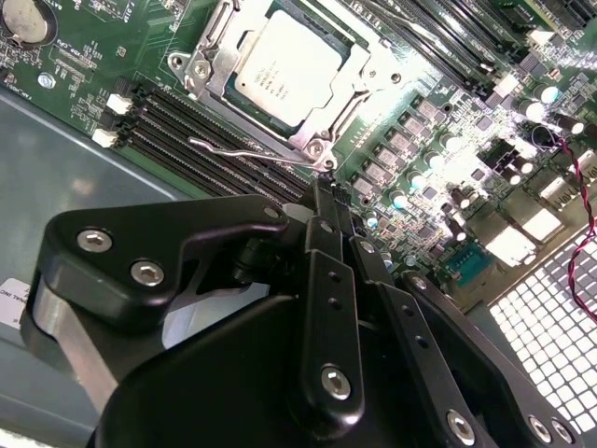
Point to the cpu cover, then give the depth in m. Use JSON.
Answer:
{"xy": [349, 89], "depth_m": 0.181}

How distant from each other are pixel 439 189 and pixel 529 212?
47 millimetres

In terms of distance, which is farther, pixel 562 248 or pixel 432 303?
pixel 562 248

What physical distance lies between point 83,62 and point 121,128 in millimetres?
38

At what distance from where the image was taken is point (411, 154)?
0.668 ft

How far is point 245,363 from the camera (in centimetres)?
6.8

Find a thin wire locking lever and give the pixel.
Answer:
(240,153)

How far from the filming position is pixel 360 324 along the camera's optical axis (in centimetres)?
9.3

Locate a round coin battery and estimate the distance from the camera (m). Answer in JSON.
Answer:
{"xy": [24, 18], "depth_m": 0.170}

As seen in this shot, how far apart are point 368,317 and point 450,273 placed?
0.163 m

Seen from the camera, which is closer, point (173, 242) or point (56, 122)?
point (173, 242)

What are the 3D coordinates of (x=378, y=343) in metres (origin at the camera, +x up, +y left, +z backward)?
(-0.029, -0.019, -0.088)

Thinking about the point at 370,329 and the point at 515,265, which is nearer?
the point at 370,329

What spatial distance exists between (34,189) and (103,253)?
0.611 feet

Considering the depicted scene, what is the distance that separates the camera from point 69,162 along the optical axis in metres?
0.200

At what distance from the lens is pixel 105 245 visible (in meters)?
0.072

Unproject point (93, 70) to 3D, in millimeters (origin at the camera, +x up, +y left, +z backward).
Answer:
(77, 104, -186)

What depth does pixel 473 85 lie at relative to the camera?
17.9 cm

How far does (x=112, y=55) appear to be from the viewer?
0.599 feet

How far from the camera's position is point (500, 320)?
7.79 inches
